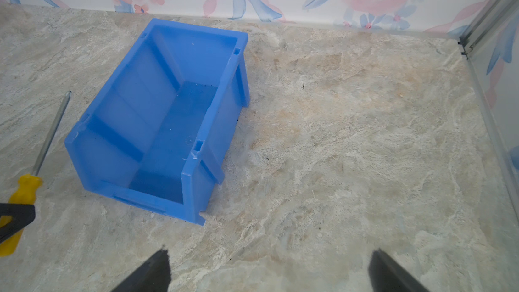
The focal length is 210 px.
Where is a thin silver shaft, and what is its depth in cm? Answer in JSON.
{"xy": [67, 97], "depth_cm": 39.5}
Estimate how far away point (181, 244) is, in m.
0.29
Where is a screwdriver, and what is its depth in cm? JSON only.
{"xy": [29, 182], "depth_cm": 21.0}
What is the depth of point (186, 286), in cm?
26.8
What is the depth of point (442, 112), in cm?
37.3
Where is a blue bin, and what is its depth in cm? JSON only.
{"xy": [146, 143], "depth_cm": 34.4}
